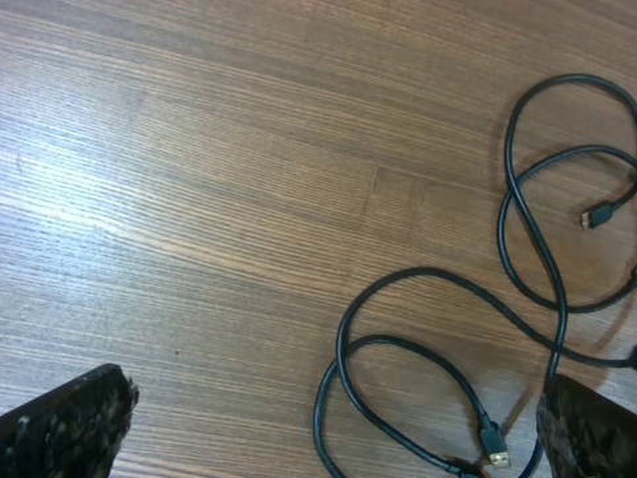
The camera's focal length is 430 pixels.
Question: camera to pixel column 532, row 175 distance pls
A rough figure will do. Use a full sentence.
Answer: The z-distance from the camera to pixel column 532, row 175 is 32 centimetres.

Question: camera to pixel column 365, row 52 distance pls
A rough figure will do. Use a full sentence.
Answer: The z-distance from the camera to pixel column 365, row 52 is 32 centimetres.

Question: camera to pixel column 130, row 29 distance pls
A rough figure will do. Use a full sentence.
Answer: The z-distance from the camera to pixel column 130, row 29 is 29 centimetres.

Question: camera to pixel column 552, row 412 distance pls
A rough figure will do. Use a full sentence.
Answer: The z-distance from the camera to pixel column 552, row 412 is 9 centimetres.

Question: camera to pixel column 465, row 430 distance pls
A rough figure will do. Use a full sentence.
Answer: The z-distance from the camera to pixel column 465, row 430 is 29 centimetres.

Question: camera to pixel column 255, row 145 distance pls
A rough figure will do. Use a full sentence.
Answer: The z-distance from the camera to pixel column 255, row 145 is 30 centimetres.

